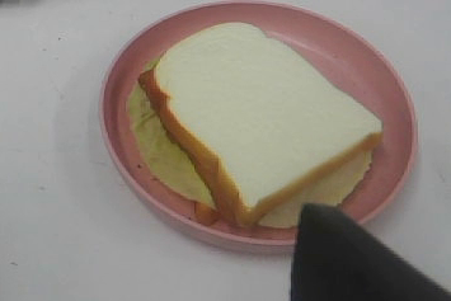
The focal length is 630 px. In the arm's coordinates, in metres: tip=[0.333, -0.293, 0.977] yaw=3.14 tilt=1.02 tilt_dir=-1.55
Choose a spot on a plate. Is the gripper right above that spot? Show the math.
Plate: at (376, 80)
Where the gripper would land: below the image
Error right in the image ≈ 0.167 m
Error up in the image ≈ 0.228 m
Image right, in the arm's axes = (cos(yaw), sin(yaw)) = (cos(3.14), sin(3.14)) = (-1.000, 0.002)
Image up, in the arm's axes = (-sin(yaw), cos(yaw)) = (-0.002, -1.000)
Move = error right × image right + error up × image up = 0.167 × (-1.000, 0.002) + 0.228 × (-0.002, -1.000) = (-0.167, -0.228) m
Target = tip + move = (0.333, -0.293) + (-0.167, -0.228) = (0.166, -0.521) m
Length of the move = √((-0.167)² + (-0.228)²) = 0.283 m
Lined up (within 0.02 m)? 0.283 ≥ 0.02, so no
